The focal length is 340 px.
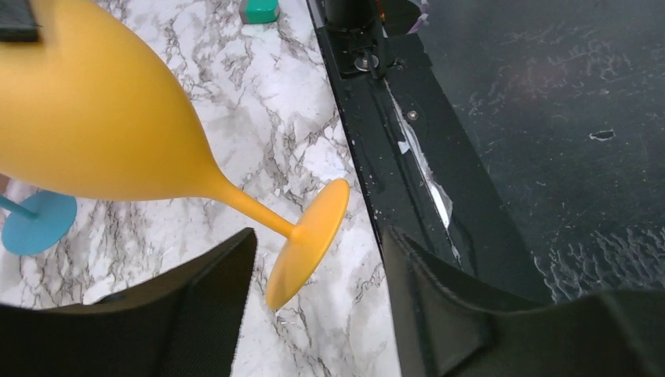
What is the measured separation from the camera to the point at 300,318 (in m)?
0.288

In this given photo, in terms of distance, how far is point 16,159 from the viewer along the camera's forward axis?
4.70 inches

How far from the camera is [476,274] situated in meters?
0.294

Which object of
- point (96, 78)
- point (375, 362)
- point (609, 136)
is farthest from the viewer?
point (609, 136)

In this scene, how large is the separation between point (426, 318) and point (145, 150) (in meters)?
0.119

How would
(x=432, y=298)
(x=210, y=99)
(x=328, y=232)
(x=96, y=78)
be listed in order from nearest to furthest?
(x=432, y=298), (x=96, y=78), (x=328, y=232), (x=210, y=99)

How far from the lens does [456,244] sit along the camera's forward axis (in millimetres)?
308

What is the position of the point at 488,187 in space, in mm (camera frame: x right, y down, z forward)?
(152, -5, 334)

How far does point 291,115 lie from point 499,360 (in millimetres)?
374

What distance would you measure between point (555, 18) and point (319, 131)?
0.359 metres

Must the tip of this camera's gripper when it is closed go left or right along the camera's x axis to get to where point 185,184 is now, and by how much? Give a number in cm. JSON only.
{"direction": "left", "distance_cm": 5.9}

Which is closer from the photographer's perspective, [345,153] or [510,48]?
[345,153]

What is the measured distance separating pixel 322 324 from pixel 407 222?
121mm

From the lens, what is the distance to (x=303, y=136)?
38.3 cm

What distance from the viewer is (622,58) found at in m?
0.407

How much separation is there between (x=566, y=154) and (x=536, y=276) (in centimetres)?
14.1

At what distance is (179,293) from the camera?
3.05 inches

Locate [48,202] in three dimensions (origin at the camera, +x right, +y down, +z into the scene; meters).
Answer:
(-0.307, 0.010, 0.359)

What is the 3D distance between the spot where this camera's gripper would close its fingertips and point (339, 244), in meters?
0.172

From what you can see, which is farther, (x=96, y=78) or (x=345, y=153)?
(x=345, y=153)

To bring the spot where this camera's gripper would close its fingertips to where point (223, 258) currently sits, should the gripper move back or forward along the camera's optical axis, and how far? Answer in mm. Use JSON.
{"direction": "back", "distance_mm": 45}

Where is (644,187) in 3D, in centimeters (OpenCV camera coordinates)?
(29.8, -0.5, 32.4)

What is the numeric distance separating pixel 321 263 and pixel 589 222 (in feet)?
0.821

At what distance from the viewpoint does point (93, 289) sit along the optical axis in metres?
0.313

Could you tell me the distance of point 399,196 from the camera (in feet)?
1.109

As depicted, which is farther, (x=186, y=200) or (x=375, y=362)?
(x=186, y=200)

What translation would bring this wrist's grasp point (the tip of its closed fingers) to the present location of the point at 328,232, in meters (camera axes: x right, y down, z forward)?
(0.004, -0.001, 0.001)
